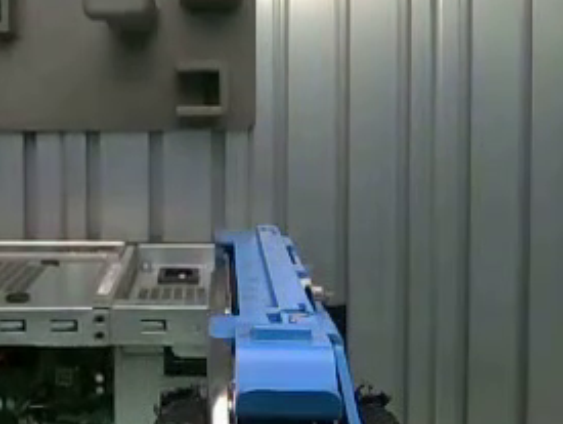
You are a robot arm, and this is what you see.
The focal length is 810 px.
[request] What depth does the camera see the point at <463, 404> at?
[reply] approximately 552mm
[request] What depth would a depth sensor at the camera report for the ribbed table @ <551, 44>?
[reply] approximately 529mm
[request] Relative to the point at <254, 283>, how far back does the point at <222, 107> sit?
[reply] approximately 272mm
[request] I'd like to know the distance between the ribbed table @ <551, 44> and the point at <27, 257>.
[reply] approximately 353mm
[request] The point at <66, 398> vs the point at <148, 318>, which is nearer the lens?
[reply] the point at <148, 318>
